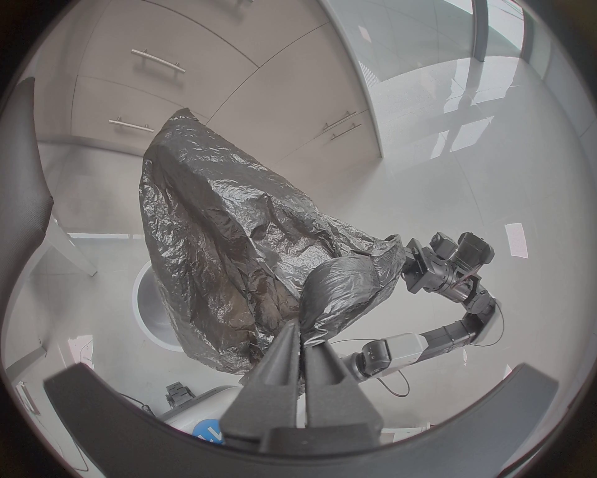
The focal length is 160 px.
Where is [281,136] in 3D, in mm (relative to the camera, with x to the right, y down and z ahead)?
(-70, -421, 584)

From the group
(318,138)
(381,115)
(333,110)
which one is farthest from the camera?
(381,115)

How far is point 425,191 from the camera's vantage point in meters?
0.70

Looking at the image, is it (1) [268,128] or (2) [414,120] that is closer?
(1) [268,128]

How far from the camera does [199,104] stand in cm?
34.5

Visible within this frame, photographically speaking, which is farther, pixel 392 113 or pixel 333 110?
pixel 392 113

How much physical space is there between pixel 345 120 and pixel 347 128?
47mm

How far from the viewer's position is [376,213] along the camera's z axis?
2.791ft

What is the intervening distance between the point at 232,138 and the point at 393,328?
124.0 centimetres

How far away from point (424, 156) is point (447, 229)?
423 mm

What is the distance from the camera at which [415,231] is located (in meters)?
0.73

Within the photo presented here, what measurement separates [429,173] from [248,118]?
0.91 meters

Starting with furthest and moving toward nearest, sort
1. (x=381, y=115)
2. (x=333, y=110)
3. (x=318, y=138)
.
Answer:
(x=381, y=115) > (x=318, y=138) > (x=333, y=110)

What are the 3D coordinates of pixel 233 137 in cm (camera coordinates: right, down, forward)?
(-25.0, -39.3, 52.6)

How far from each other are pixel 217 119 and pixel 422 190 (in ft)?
3.24

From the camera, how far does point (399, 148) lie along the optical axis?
30.25 inches

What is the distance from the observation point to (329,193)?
1006 millimetres

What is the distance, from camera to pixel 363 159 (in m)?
0.84

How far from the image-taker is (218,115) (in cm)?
41.0

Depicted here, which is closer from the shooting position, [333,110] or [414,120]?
[333,110]

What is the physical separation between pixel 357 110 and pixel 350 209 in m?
0.55

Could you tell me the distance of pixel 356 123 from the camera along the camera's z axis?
1.839 ft

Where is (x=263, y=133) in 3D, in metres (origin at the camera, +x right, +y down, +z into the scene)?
(-0.136, -0.414, 0.550)
